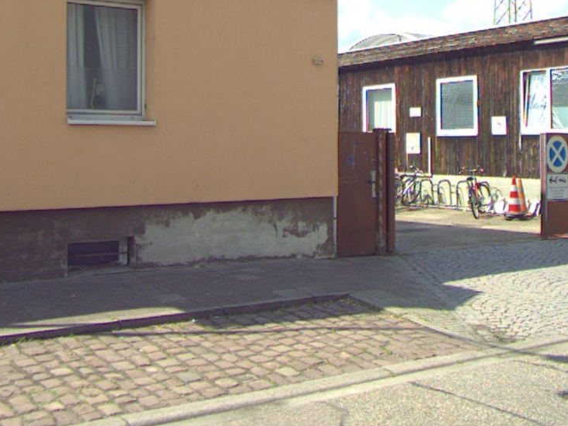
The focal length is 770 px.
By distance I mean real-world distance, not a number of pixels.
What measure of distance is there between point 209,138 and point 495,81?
1107 centimetres

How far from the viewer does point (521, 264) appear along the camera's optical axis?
9693 millimetres

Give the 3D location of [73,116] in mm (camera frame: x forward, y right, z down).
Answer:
(7974, -2255, -977)

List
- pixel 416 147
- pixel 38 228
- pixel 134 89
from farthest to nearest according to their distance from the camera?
pixel 416 147
pixel 134 89
pixel 38 228

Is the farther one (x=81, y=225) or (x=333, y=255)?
(x=333, y=255)

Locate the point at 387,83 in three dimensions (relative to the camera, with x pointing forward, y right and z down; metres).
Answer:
(21.05, 2.82, -3.44)

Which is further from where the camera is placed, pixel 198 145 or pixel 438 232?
pixel 438 232

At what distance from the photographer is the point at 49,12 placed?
7.71 meters

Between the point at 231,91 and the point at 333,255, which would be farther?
the point at 333,255

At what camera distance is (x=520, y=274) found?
9039 millimetres

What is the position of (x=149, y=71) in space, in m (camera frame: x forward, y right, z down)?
(8.43, -1.53, -1.52)

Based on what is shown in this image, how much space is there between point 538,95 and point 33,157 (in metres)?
12.5

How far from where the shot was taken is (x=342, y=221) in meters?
10.6

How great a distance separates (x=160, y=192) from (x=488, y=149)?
459 inches

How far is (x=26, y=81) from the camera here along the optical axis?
301 inches

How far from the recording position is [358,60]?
22.0 metres

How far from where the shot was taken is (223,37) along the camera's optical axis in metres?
8.94

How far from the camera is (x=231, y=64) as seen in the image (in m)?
9.04

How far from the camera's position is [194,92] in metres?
8.79

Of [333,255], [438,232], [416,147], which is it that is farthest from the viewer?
[416,147]

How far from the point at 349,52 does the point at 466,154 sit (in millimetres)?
5084

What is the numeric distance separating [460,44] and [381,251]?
9.94m

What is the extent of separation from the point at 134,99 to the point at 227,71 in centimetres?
117
